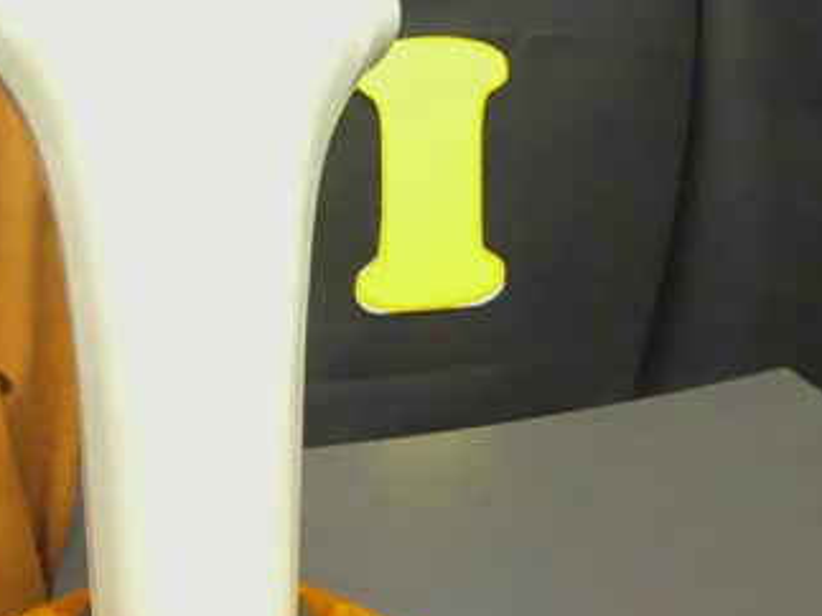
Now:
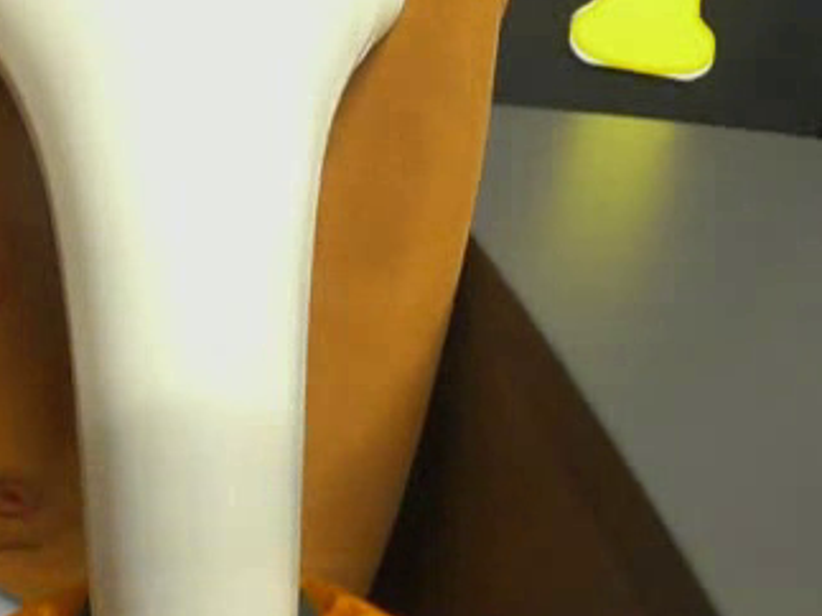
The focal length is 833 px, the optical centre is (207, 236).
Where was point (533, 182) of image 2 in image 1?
hidden
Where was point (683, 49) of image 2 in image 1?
[469, 281]
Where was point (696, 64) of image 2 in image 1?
[485, 291]
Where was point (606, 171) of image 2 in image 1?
hidden
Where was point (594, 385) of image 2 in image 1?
out of view
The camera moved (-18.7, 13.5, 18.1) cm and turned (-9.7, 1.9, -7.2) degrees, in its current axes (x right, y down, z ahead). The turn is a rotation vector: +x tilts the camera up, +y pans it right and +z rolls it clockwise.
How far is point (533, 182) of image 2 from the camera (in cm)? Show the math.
In image 1: hidden, so can't triangulate
Depth ~ 25.0 cm
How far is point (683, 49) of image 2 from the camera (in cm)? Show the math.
In image 1: (469, 281)
Lens distortion: too large to triangulate
Depth ~ 67.1 cm
